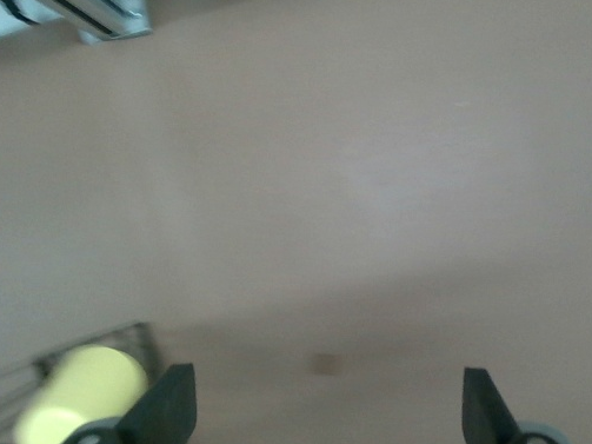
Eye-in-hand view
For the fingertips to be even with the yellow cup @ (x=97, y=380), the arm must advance 23 cm.
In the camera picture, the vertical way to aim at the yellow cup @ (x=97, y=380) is down.
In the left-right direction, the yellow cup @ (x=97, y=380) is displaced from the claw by 22 cm left.
